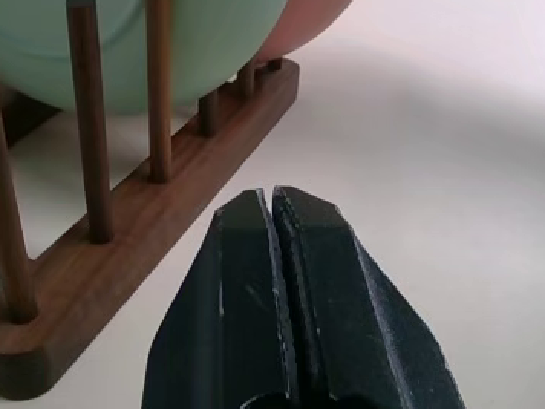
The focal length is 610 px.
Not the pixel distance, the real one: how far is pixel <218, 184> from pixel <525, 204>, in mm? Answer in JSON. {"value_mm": 128}
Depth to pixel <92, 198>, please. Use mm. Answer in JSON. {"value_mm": 185}
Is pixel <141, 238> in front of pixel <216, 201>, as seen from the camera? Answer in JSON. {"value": true}
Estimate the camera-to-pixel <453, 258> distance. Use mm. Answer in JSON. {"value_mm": 232}
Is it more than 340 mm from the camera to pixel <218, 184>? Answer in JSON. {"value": false}
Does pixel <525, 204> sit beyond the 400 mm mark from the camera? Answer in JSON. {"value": false}
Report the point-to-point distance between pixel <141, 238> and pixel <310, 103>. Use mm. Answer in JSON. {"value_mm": 147}
